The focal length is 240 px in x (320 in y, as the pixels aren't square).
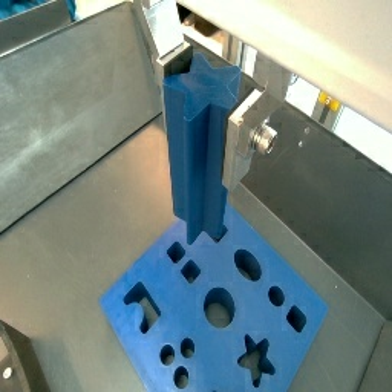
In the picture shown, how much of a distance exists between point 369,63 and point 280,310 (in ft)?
1.03

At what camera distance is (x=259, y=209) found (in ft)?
1.54

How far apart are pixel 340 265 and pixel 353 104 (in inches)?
15.81

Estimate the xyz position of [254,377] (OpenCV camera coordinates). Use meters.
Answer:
(0.087, 0.187, 0.325)

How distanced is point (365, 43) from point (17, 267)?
506 mm

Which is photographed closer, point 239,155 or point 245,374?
point 239,155

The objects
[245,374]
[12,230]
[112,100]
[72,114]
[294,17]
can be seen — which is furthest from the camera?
[112,100]

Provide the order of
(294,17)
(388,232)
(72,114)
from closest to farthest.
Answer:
(294,17)
(388,232)
(72,114)

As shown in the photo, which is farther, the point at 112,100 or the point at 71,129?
the point at 112,100

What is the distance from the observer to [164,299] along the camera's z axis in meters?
0.34

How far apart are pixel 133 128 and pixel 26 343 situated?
372 mm

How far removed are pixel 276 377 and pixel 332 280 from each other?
0.18 m

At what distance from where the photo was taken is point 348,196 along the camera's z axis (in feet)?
1.16

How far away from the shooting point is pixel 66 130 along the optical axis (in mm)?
487

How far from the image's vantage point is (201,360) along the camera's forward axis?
0.988 ft

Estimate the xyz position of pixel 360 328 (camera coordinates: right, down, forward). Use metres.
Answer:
(0.263, 0.155, 0.368)

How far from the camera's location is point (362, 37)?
0.210 feet

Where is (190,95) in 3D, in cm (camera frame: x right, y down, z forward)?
(0.0, -3.7, 11.8)

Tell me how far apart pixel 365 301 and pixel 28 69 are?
66.2 cm

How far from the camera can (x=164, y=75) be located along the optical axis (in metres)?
0.12

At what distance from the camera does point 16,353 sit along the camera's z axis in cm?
29.5

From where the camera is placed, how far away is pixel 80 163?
1.651 ft

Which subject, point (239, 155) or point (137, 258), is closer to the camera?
point (239, 155)
